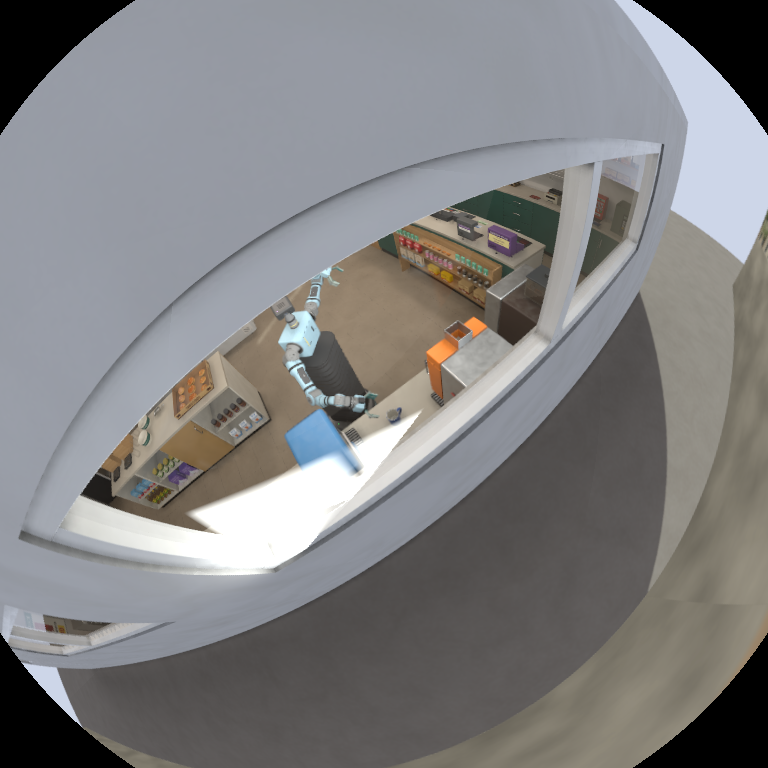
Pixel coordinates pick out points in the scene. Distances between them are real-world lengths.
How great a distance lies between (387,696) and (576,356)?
310.7 cm

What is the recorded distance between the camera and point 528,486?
2110 millimetres

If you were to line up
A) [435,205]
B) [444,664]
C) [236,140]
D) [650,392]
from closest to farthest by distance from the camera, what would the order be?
[236,140]
[435,205]
[444,664]
[650,392]

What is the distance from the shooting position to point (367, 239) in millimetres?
210

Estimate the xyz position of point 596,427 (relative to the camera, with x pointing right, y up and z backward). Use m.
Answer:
(2.138, -0.438, -2.177)

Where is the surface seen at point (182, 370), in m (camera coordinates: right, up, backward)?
(-0.163, 0.011, -0.182)

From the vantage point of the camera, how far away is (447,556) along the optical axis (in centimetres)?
197.4

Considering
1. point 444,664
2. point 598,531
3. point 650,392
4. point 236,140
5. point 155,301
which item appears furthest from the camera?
point 650,392

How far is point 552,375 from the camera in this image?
108.5cm

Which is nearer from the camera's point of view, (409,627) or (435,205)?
(435,205)

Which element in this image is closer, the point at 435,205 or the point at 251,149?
the point at 251,149

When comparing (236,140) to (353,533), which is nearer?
(236,140)

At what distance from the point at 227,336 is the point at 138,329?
0.244 feet

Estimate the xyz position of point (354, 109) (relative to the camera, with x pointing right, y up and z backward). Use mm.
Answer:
(-19, 177, -114)

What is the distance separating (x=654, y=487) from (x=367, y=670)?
3218mm

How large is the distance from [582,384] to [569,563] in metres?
1.823

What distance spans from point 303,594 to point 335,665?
1.270m

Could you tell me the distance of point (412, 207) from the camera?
210 mm

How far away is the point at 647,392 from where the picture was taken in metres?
2.146

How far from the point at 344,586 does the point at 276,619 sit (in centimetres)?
87.6

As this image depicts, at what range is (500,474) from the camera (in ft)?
7.342

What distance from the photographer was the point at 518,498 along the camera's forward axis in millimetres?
2081

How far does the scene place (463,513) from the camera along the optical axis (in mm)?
2142
